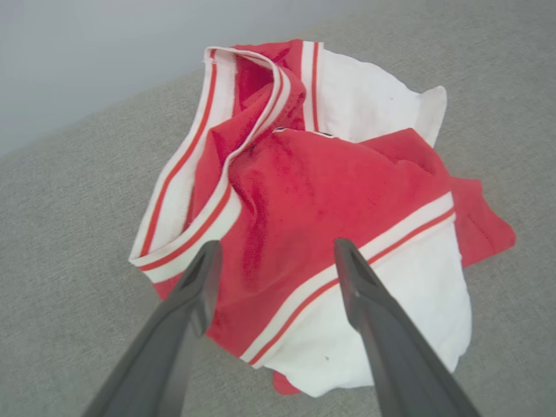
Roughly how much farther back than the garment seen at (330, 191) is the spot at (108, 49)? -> 24.4 cm
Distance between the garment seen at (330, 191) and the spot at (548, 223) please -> 18.4 cm
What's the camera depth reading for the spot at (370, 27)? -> 28.7 cm
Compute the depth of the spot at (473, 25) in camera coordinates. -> 27.5 cm
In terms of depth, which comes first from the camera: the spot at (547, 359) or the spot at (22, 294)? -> The spot at (547, 359)
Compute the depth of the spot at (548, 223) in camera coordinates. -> 20.9 cm
